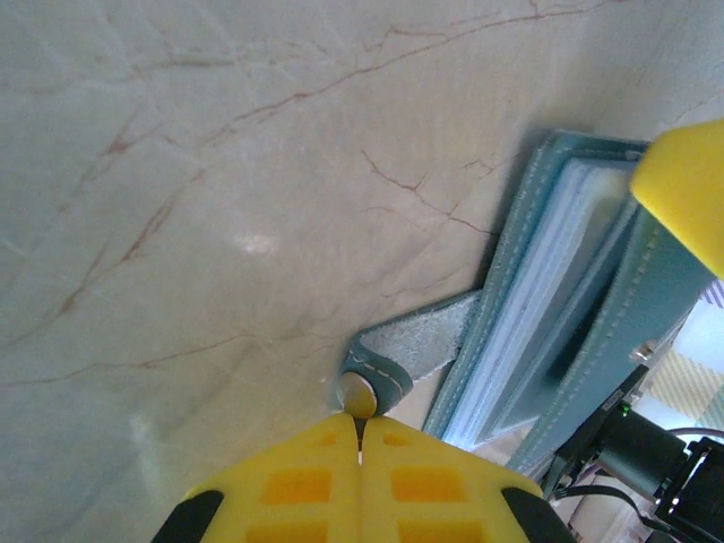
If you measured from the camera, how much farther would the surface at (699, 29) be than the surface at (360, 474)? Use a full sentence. The offset in depth of the surface at (699, 29) relative to the surface at (360, 474) is 7.4 cm.
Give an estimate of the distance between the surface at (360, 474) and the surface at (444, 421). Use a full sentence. The real-world distance between the surface at (360, 474) and the surface at (444, 421) is approximately 6.7 cm.
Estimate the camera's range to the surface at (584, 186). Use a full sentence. Measured from the camera, the surface at (584, 186) is 9.5 cm away.
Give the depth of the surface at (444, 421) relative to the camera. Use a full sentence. The depth of the surface at (444, 421) is 12.9 cm.
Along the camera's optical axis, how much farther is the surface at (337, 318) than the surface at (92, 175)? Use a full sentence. In this image, the surface at (337, 318) is behind the surface at (92, 175) by roughly 3.8 cm.
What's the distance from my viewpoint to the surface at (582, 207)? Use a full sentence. Looking through the camera, the surface at (582, 207) is about 9.8 cm away.
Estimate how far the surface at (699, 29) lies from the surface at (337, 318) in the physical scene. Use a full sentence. The straight-line distance between the surface at (337, 318) and the surface at (699, 29) is 15.4 cm.
